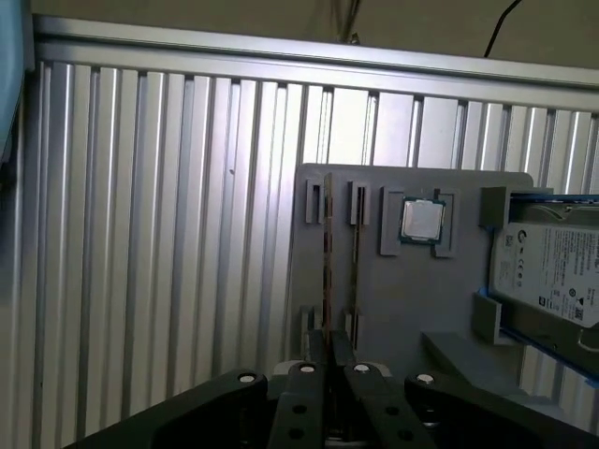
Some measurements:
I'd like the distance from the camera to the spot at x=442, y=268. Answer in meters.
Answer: The depth is 0.322 m.
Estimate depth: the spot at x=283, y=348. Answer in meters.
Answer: I'd say 0.331 m.
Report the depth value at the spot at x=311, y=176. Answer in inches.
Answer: Depth: 12.3 in.
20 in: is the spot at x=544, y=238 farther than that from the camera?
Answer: No
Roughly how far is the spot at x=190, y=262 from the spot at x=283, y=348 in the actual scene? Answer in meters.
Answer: Approximately 0.112 m.
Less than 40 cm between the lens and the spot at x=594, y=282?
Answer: Yes
